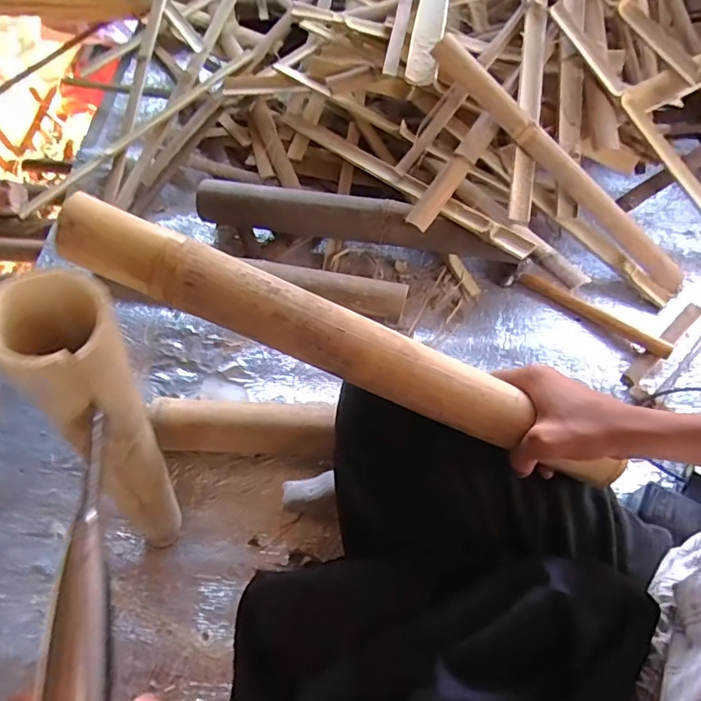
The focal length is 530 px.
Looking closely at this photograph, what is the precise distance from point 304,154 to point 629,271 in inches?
22.48

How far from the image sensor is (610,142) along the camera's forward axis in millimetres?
849

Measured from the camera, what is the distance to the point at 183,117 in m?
1.062

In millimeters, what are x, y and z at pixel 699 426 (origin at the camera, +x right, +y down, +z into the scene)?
(277, 60, 422)

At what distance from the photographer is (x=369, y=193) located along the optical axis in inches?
35.75

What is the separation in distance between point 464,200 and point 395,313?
0.680ft

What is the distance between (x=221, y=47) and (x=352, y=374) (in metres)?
0.866

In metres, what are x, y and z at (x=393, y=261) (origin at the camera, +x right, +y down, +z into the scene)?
(0.071, -0.148, 0.882)

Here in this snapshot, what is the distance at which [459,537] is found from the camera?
0.480m

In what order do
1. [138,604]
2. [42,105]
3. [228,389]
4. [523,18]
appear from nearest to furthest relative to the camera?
[138,604]
[228,389]
[523,18]
[42,105]

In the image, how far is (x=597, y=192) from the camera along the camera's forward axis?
32.23 inches

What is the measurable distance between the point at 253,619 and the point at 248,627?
1.2cm

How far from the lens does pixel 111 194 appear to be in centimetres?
95.6

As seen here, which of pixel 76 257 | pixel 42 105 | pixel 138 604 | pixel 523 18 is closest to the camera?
pixel 76 257

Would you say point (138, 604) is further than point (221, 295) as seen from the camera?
Yes

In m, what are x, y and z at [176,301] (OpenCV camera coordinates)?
(-0.140, -0.040, 0.426)

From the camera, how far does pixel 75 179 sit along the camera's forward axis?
0.940m

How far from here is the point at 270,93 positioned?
0.953m

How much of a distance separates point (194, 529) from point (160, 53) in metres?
1.035

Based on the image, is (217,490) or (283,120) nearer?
(217,490)

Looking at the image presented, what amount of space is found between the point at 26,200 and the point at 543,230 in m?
0.915

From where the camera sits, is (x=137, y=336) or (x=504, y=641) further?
(x=137, y=336)

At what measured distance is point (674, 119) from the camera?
0.990m
